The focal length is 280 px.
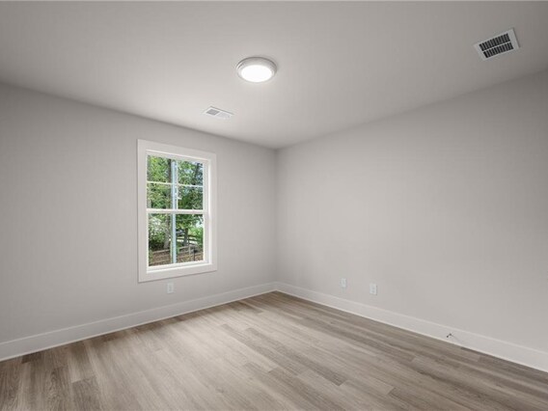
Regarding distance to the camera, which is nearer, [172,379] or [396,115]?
[172,379]

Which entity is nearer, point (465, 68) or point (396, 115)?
point (465, 68)

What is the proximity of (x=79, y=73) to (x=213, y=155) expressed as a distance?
1955 millimetres

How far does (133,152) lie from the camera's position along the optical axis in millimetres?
3249

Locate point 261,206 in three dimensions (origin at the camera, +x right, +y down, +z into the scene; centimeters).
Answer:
(-22, 2, 472)

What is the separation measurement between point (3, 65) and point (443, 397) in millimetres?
4184

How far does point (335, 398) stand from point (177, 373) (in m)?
1.24

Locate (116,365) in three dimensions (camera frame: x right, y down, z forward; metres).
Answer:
(-1.35, 1.37, 2.31)

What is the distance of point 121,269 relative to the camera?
10.2 feet

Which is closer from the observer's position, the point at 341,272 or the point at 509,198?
the point at 509,198

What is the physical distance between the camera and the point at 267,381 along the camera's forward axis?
213 cm

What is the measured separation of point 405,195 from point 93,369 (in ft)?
11.6

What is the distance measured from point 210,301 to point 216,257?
2.05ft

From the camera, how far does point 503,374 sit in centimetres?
232

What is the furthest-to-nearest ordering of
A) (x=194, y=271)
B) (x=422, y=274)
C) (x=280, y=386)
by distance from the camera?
1. (x=194, y=271)
2. (x=422, y=274)
3. (x=280, y=386)

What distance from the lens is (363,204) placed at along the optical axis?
12.1 feet

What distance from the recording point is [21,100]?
250cm

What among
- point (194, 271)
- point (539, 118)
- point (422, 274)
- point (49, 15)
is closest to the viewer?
point (49, 15)

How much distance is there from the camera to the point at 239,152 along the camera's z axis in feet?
14.4

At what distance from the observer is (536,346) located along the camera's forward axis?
2452 mm

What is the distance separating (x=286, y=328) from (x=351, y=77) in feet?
8.79

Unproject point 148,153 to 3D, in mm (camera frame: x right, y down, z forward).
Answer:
(-1612, -658, 3458)

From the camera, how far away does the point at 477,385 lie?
2159 millimetres
